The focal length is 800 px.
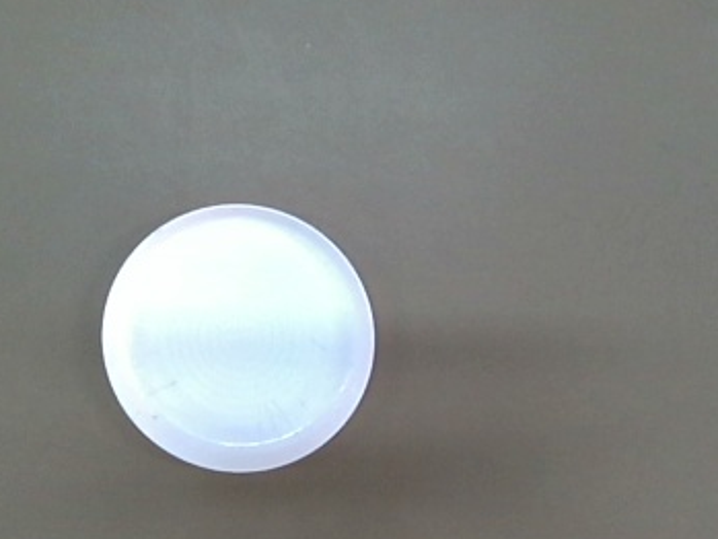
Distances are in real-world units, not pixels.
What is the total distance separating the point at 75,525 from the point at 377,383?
24.2 cm

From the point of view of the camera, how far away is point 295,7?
53.5 cm

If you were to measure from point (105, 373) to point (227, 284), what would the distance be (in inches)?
4.24

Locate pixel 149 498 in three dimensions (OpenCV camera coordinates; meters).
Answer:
(-0.151, 0.165, 0.552)

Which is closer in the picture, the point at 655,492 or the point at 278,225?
the point at 278,225

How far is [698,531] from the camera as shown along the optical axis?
1.883 ft

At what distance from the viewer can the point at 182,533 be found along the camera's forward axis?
1.821 ft

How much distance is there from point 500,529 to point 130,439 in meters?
0.27

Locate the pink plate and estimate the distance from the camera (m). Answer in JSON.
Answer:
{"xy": [239, 338], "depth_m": 0.540}

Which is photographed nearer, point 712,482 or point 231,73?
point 231,73

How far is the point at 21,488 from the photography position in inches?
21.52

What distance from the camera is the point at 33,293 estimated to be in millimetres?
538

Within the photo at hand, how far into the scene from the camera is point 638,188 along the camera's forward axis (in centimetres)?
55.6

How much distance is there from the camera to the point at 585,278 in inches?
21.95

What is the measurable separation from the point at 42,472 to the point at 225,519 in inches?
5.33

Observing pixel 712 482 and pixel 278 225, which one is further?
pixel 712 482

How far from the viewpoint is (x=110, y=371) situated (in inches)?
20.76

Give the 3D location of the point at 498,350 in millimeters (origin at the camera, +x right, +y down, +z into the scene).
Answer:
(97, 57, 557)
